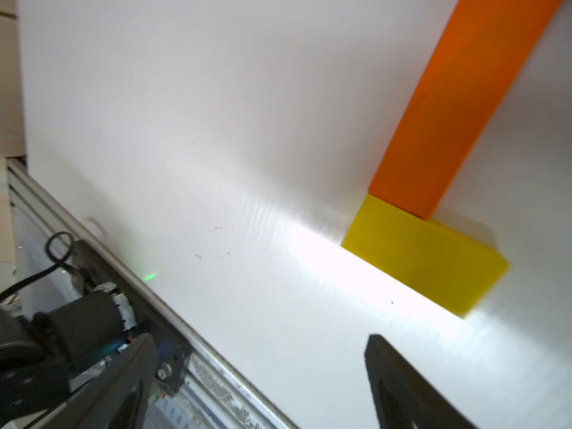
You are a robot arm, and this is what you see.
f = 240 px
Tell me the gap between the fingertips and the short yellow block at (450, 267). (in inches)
3.4 inches
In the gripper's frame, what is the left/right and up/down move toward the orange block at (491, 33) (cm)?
8.1 centimeters right, then 10.3 centimeters up
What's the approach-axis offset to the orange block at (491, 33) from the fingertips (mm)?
39 millimeters
